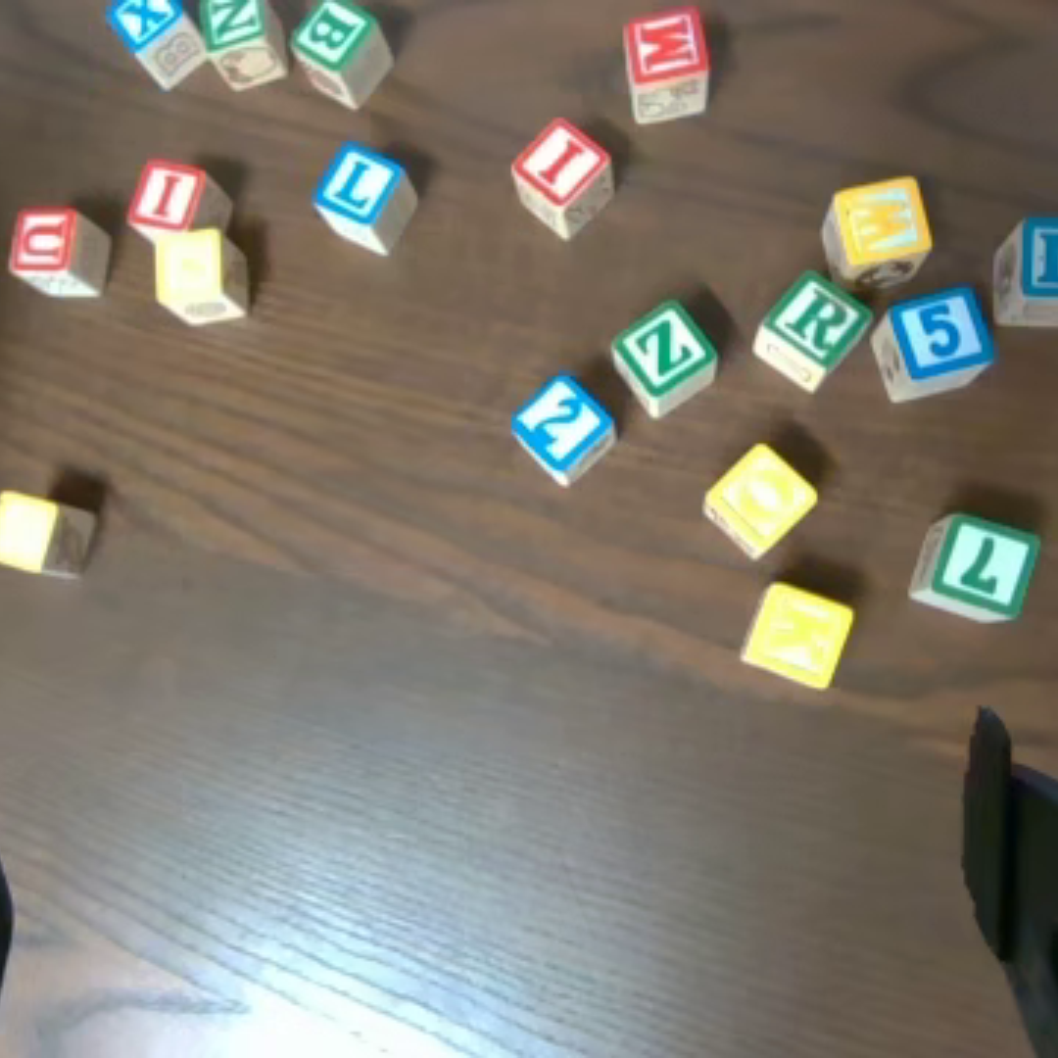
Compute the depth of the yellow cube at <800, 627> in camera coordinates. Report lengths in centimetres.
Around 34.0 cm
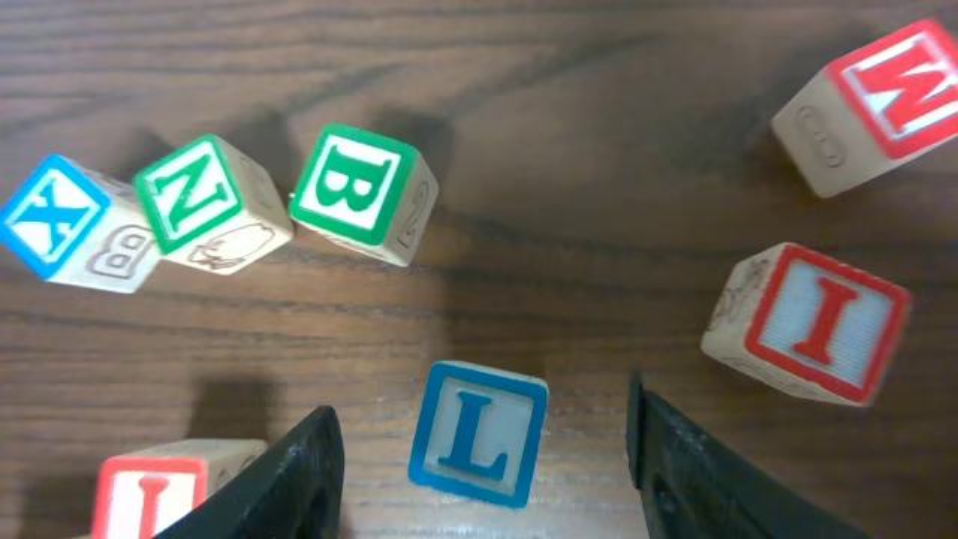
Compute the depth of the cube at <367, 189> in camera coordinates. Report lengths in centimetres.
Around 13.4 cm
